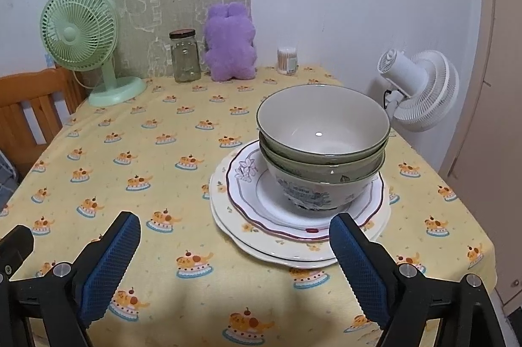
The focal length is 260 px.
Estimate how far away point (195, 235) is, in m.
0.281
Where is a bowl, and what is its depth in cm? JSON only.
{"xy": [310, 124], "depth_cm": 27.7}
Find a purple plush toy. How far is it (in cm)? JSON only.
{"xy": [230, 30], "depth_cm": 63.8}
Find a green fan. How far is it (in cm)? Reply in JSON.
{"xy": [78, 20], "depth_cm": 44.9}
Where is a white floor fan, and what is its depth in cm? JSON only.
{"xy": [426, 82], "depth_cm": 63.5}
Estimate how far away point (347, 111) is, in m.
0.264
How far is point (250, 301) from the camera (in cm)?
21.0
